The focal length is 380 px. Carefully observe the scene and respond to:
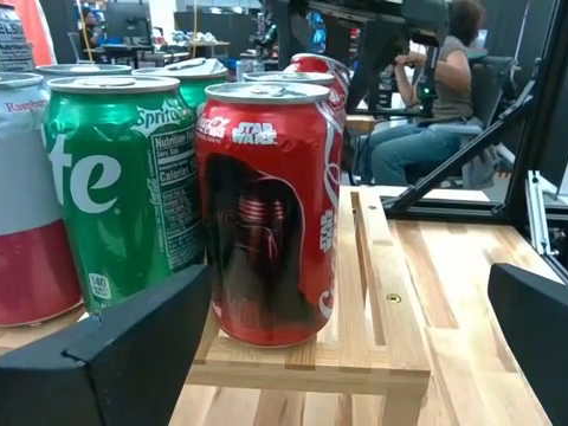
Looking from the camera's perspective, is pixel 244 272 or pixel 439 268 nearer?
pixel 244 272

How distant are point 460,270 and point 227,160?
1.698 feet

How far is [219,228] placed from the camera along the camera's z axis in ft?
0.540

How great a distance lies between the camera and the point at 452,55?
67.21 inches

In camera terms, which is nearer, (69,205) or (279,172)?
(279,172)

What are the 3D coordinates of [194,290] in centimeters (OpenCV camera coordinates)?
(-2.2, 1.9, 9.8)

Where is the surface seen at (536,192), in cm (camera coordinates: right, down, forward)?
(44.7, -3.7, 63.8)

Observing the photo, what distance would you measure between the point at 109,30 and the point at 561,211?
577.7cm

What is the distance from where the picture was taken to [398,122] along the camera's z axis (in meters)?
1.938

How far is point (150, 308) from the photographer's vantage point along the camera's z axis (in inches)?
3.16

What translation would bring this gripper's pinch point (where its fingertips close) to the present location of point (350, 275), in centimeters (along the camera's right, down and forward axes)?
(2.5, 2.1, 14.6)

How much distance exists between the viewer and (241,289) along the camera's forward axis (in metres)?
0.172

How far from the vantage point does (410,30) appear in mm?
294

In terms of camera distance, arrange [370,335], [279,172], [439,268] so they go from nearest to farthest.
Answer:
[279,172] → [370,335] → [439,268]

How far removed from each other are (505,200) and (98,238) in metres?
0.730

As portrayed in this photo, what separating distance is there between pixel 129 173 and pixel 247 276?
0.212 feet

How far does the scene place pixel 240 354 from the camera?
0.192 meters

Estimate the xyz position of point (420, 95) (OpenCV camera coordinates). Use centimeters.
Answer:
(67.8, -58.3, 184.7)

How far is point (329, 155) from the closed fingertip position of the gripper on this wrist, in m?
0.064

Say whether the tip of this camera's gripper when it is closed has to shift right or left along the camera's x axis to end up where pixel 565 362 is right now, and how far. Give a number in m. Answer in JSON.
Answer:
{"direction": "right", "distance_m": 0.038}

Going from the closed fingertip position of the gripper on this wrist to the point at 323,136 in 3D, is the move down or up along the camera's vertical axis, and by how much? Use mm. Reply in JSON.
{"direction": "up", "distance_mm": 50}

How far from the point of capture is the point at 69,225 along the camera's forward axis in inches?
7.09

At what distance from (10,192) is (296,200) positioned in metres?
0.128

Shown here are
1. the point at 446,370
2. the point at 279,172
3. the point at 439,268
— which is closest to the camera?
the point at 279,172

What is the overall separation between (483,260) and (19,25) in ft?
2.026

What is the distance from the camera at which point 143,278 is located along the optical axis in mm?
185

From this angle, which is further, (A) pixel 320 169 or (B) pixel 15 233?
(B) pixel 15 233
